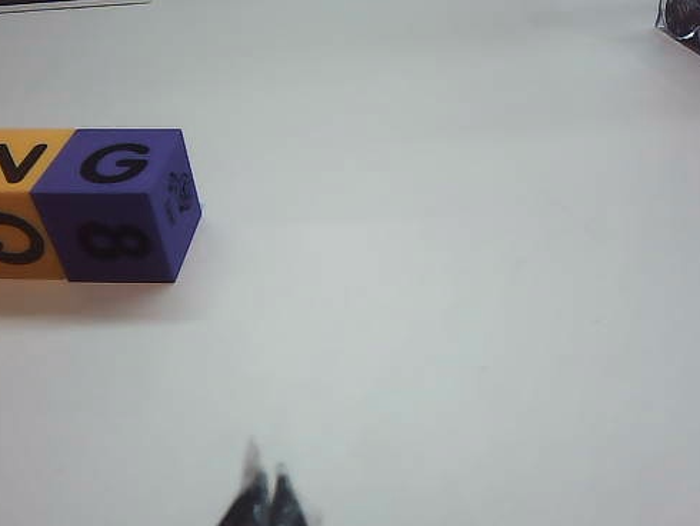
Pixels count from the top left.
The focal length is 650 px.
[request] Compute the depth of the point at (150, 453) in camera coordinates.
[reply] 22.8 cm
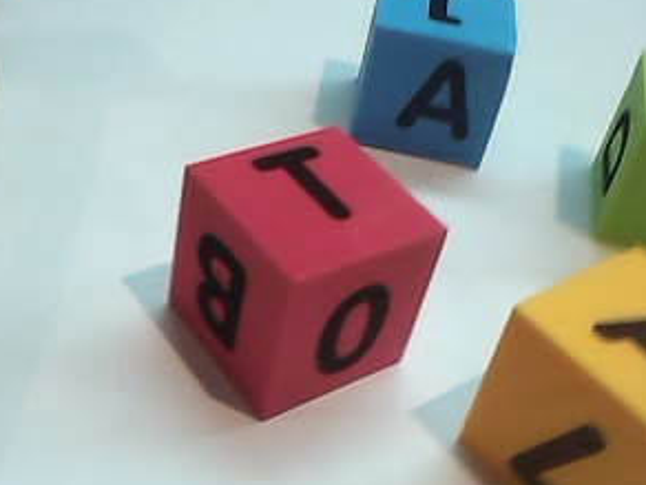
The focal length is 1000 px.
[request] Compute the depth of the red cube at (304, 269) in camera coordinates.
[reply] 23.9 cm
